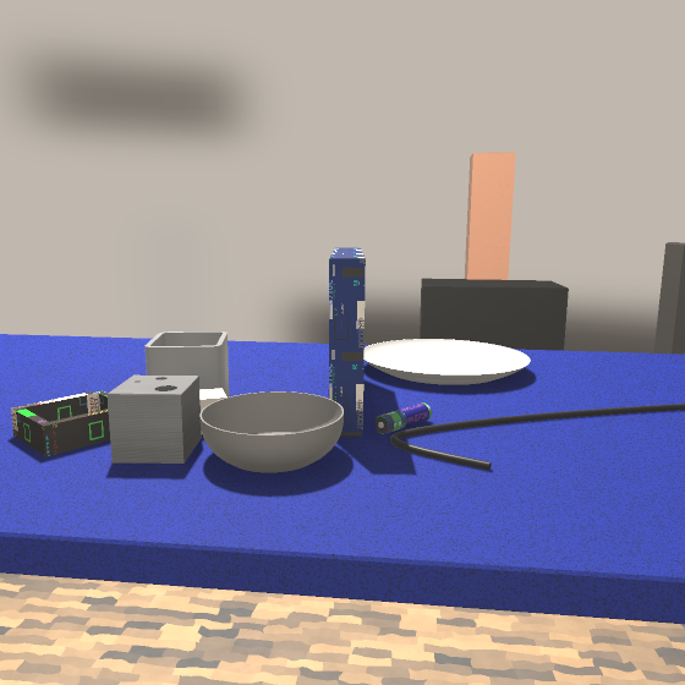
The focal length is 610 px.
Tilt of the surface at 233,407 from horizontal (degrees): 82°
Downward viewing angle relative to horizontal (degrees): 11°
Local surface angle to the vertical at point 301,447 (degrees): 11°
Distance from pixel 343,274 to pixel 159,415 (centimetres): 20 cm
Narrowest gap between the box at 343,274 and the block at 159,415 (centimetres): 12 cm
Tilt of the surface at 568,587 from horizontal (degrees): 90°
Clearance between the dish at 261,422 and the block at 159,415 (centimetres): 1 cm
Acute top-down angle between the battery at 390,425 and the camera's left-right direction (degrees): 42°
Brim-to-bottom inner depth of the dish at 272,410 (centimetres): 3 cm
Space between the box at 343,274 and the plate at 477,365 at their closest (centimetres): 1 cm
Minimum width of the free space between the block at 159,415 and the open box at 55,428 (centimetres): 1 cm
